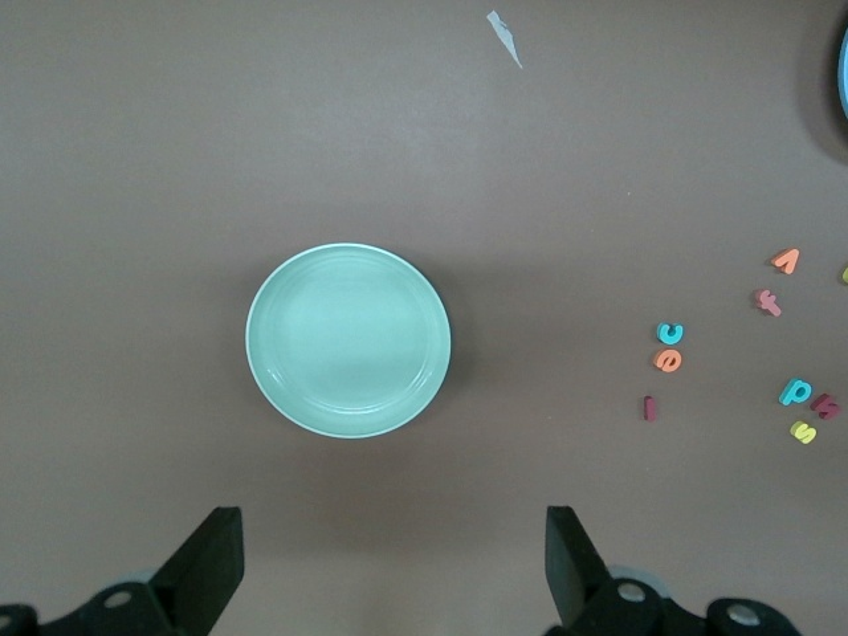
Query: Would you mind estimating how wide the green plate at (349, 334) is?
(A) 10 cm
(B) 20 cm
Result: (B)
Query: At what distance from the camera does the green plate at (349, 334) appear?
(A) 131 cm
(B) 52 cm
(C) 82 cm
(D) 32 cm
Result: (B)
